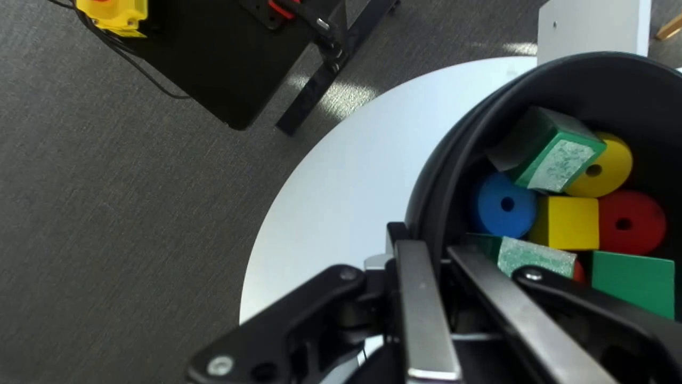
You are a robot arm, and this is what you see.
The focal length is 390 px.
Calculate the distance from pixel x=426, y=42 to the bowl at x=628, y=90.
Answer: 4.3 ft
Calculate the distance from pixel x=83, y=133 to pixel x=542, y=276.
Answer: 5.6 ft
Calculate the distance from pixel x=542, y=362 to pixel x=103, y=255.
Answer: 5.7 ft
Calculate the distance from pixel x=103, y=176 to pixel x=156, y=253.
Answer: 1.1 ft
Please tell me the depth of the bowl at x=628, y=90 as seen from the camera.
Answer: 0.6 ft
